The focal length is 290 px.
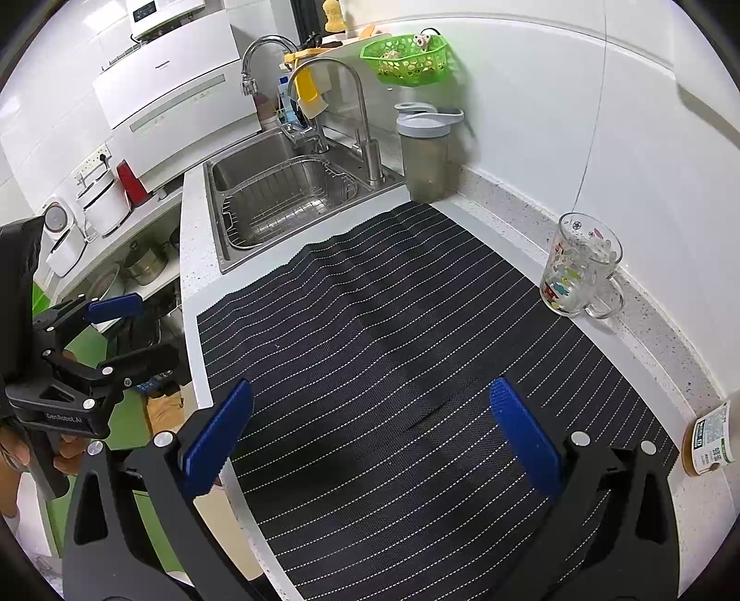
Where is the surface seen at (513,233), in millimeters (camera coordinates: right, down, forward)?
(231, -107, 410)

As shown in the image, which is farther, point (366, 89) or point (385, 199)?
point (366, 89)

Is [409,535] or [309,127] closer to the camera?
[409,535]

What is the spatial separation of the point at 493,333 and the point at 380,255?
0.194m

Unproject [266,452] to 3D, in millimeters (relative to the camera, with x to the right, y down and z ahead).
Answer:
(-113, 168, 264)

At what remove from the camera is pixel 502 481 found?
8.39 inches

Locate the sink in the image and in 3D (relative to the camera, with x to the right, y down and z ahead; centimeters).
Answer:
(222, 241), at (-29.7, -11.8, 51.2)

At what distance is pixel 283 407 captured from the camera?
29.4cm

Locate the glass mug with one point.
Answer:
(581, 266)

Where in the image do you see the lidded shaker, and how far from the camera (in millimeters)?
(426, 155), 406 millimeters

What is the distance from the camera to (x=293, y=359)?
33.0 centimetres

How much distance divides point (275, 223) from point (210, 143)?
0.539 m

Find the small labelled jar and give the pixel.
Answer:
[710,439]

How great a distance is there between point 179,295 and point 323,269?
4.391 feet

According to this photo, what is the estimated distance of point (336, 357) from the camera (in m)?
0.325

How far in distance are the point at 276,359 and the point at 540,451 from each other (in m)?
0.317

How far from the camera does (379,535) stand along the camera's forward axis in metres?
0.201

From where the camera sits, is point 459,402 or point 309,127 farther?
point 309,127

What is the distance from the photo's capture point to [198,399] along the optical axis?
31.0 cm

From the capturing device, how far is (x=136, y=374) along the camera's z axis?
0.113 m

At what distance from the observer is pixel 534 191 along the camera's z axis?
34.8cm
